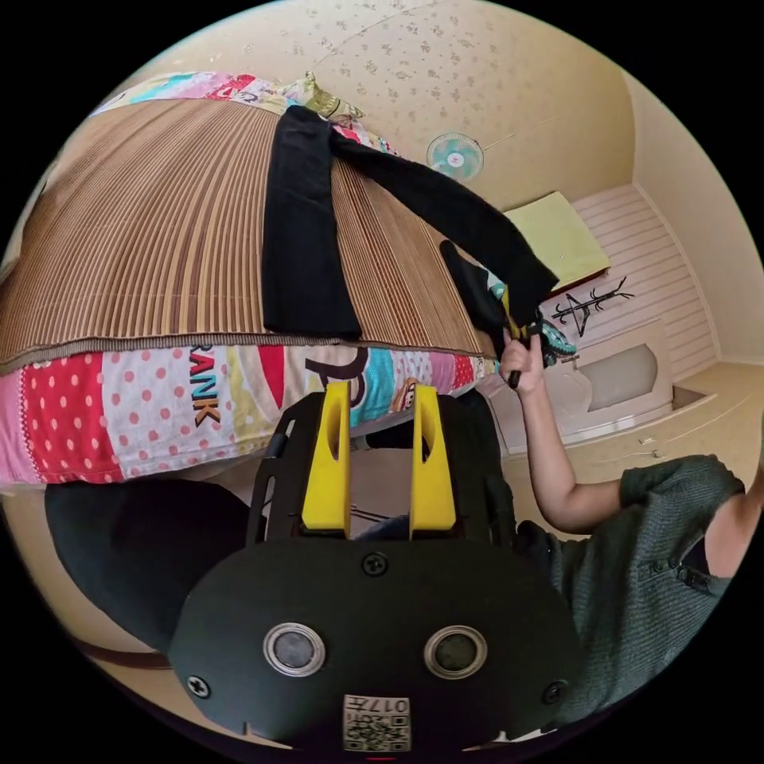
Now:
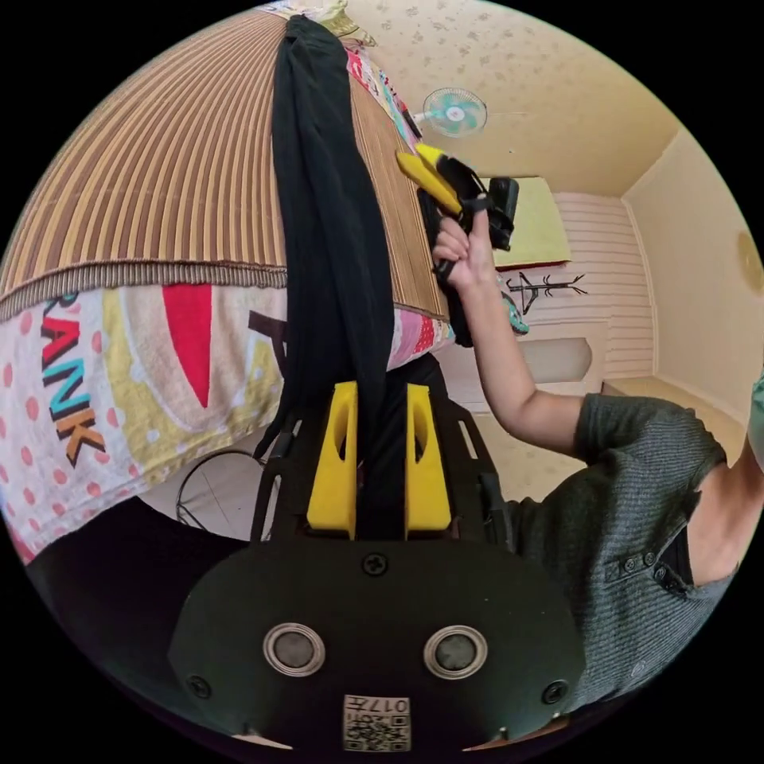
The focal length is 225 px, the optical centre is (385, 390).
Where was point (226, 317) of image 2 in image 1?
[292, 362]
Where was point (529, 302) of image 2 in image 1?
[583, 323]
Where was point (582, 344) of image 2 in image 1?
[644, 350]
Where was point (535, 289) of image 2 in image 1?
[585, 307]
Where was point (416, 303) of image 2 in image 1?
[447, 345]
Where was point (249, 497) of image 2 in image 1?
hidden
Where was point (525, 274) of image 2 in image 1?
[572, 295]
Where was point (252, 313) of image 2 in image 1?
[307, 360]
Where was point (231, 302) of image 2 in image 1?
[294, 354]
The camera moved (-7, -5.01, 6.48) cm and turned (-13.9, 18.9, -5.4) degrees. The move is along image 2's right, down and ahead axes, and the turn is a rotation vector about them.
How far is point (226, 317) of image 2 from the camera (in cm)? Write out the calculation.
Same point in image 1: (292, 362)
Lens distortion: too large to triangulate
Estimated depth ≈ 10.3 cm
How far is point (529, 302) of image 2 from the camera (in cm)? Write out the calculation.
Same point in image 1: (583, 323)
Lens distortion: too large to triangulate
Estimated depth ≈ 190.2 cm
